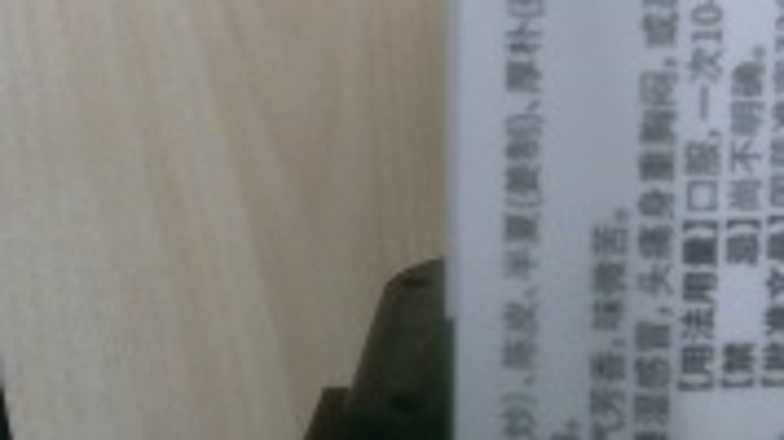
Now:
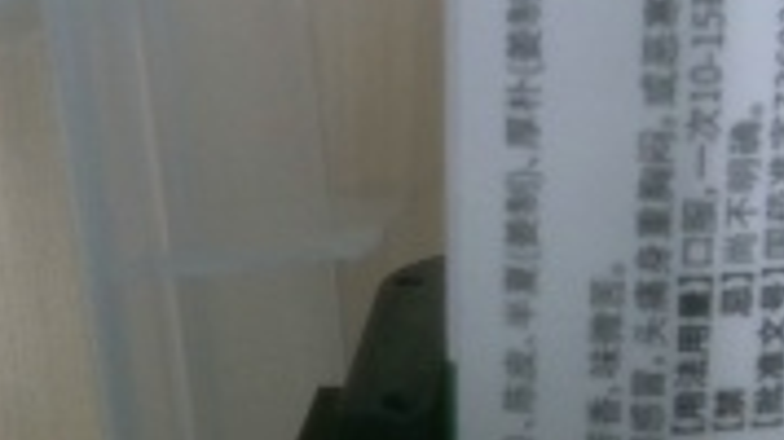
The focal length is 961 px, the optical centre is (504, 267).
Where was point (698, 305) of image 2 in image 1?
moved
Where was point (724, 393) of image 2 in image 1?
moved
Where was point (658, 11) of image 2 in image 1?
moved
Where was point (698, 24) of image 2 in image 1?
moved
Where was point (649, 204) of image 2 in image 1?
moved
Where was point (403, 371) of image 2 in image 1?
on the gripper
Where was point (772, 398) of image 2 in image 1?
moved
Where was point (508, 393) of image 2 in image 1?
moved
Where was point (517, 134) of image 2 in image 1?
moved
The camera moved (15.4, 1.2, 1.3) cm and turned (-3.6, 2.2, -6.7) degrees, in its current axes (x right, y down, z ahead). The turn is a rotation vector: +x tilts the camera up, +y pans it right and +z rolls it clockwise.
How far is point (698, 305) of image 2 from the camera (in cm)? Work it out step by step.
Same point in image 1: it moved, so can't triangulate
Depth by eye ≈ 6.7 cm
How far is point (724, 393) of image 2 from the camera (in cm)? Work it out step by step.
Same point in image 1: it moved, so can't triangulate
Depth by eye ≈ 6.8 cm
